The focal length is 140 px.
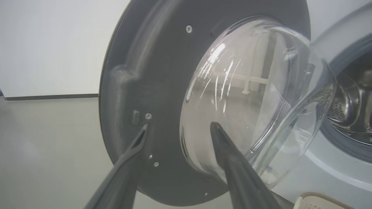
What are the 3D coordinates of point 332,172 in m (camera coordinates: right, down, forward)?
(0.452, 0.188, 0.416)

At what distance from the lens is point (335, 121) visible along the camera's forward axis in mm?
394

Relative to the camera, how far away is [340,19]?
301 millimetres

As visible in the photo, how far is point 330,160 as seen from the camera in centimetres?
42.0

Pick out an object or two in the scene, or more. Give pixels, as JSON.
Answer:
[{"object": "plain white wall", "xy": [51, 43]}, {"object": "dark skirting", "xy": [51, 97]}]

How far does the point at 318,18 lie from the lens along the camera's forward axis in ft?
1.054

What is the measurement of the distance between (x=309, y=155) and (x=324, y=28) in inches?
14.61

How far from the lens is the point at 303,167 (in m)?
0.470

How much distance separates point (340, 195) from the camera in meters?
0.418

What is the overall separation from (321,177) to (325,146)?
0.354 ft

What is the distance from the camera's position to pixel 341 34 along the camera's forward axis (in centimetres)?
31.1

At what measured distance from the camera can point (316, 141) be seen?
431mm

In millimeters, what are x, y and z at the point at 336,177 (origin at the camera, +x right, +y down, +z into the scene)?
(461, 202, 414)
